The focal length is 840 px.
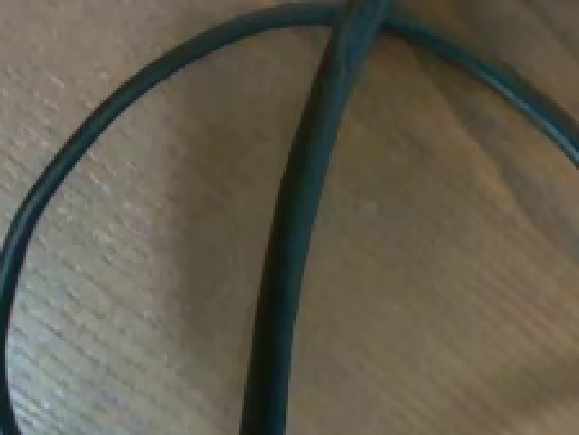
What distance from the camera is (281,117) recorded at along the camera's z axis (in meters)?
0.195

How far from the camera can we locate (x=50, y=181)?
183 mm

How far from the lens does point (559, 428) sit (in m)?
0.214

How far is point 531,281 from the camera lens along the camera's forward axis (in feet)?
0.690

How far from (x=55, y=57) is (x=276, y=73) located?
0.050 m

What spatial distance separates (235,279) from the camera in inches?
7.62

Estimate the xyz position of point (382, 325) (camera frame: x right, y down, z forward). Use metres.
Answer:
(0.022, 0.026, 0.202)

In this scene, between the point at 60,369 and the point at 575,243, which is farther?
the point at 575,243

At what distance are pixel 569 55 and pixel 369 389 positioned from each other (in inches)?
3.73

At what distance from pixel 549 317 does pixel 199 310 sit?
8.8 centimetres

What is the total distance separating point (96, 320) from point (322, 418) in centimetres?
5.9

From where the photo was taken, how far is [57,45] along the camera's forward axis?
0.183 m

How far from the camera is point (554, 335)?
212 mm

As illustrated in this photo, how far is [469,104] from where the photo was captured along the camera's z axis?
8.08 inches

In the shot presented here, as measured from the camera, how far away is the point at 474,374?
0.208 meters

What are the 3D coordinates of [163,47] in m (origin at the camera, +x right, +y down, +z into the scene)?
(-0.029, -0.038, 0.188)

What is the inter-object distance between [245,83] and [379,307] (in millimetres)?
62

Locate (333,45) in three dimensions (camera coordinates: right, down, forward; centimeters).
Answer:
(1.0, -3.9, 19.6)

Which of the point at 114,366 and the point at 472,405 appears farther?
the point at 472,405

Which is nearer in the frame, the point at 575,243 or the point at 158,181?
the point at 158,181

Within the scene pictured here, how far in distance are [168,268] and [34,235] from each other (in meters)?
0.031
